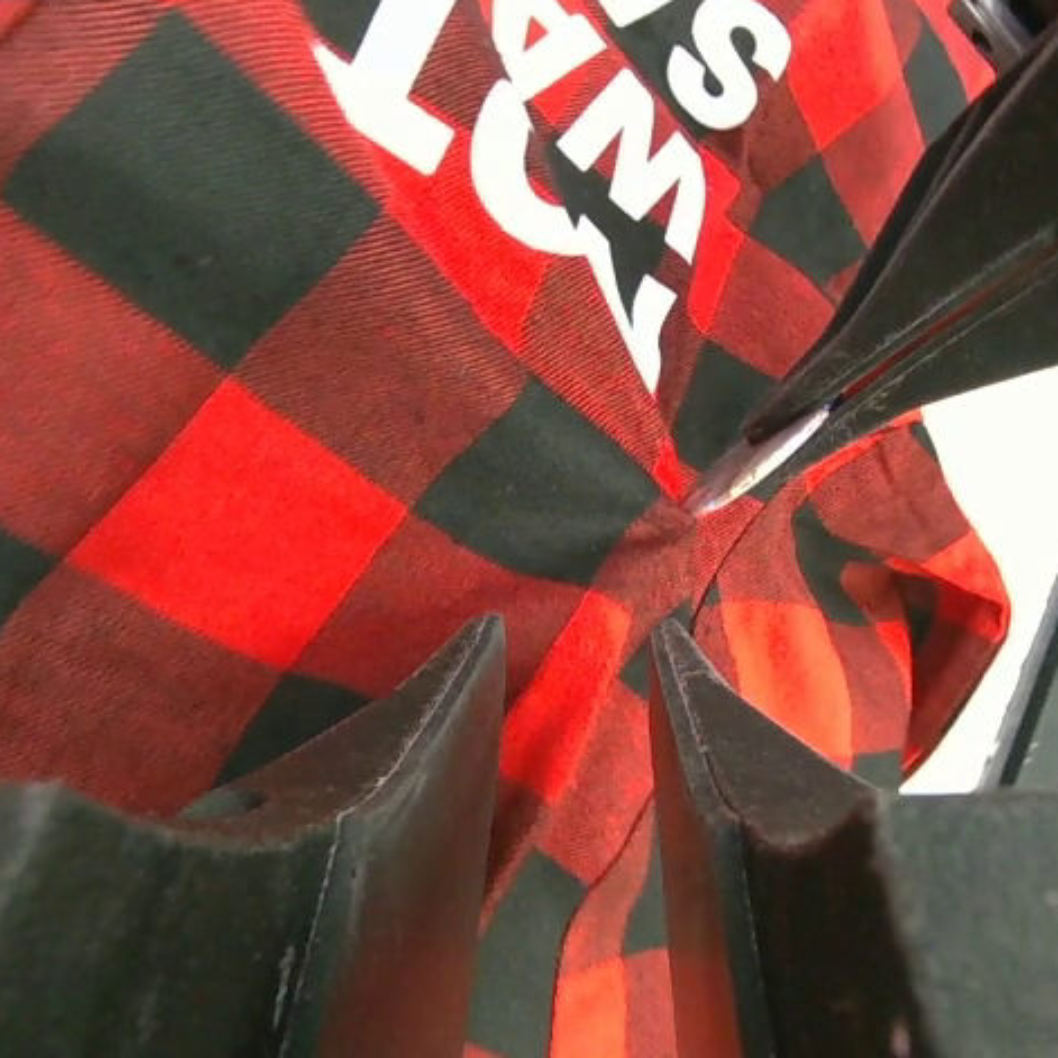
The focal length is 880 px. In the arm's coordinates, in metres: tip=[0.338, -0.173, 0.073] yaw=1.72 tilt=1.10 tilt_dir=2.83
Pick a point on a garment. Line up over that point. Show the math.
Garment: at (333, 315)
Where the gripper would land: (484, 633)
Gap right in the image ≈ -0.031 m
Gap up in the image ≈ 0.056 m
Image right, in the arm's axes = (cos(yaw), sin(yaw)) = (cos(1.72), sin(1.72)) = (-0.149, 0.989)
Image up, in the arm's axes = (-sin(yaw), cos(yaw)) = (-0.989, -0.149)
Move = gap right × image right + gap up × image up = -0.031 × (-0.149, 0.989) + 0.056 × (-0.989, -0.149) = (-0.051, -0.039) m
Goal = tip + move = (0.338, -0.173) + (-0.051, -0.039) = (0.287, -0.212) m
Length of the move = √((-0.051)² + (-0.039)²) = 0.064 m
Lined up to begin with (within 0.02 m)? 0.064 ≥ 0.02, so no
